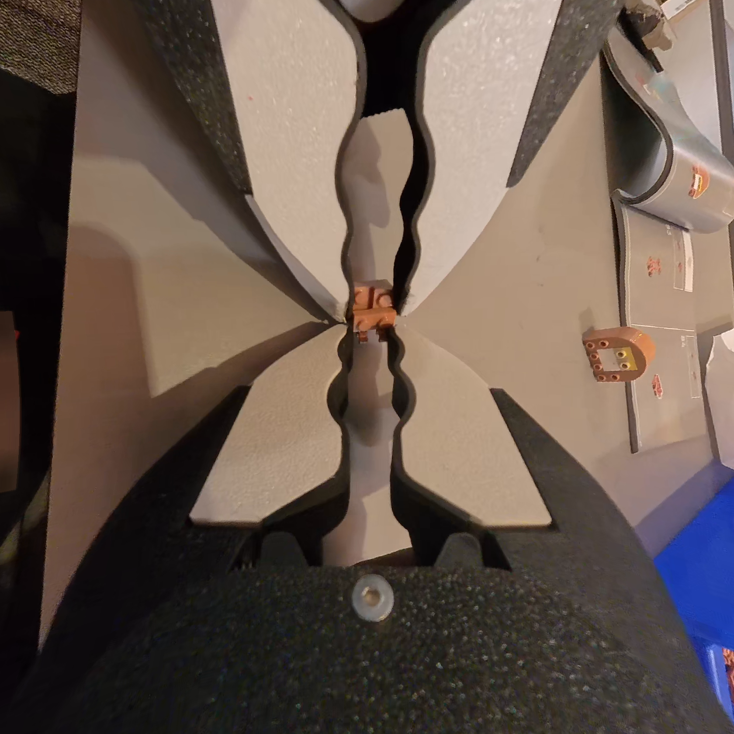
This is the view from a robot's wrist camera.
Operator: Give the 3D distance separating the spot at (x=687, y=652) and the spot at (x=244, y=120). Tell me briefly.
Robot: Measured point to point, the spot at (x=687, y=652) and the spot at (x=244, y=120) are 11.9 cm apart.
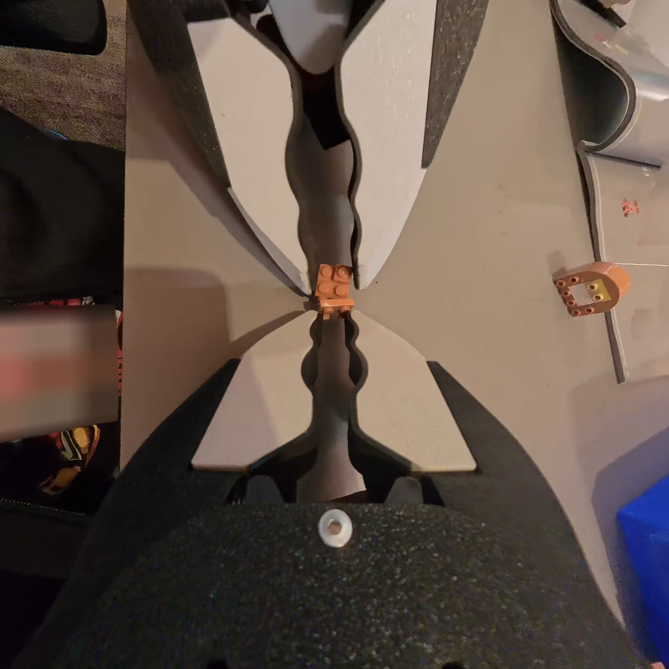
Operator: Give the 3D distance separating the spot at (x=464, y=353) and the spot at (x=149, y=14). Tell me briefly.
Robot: Measured point to point, the spot at (x=464, y=353) and the spot at (x=149, y=14) are 19.0 cm apart.
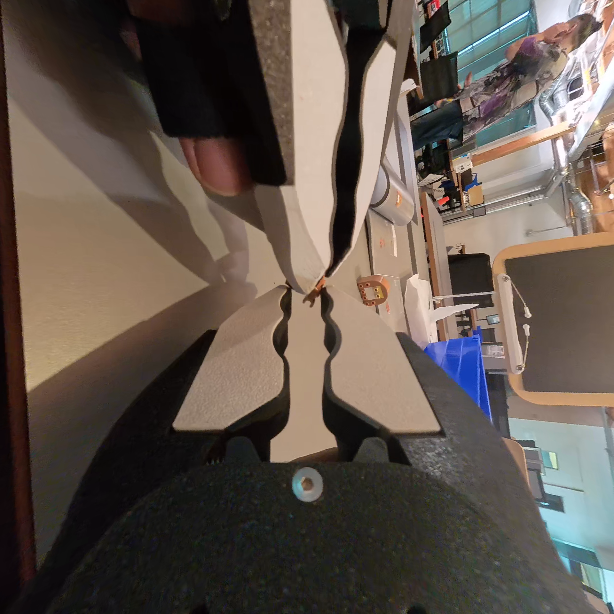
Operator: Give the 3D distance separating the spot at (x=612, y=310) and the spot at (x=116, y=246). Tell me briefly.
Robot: Measured point to point, the spot at (x=612, y=310) and the spot at (x=116, y=246) are 78.6 cm apart.
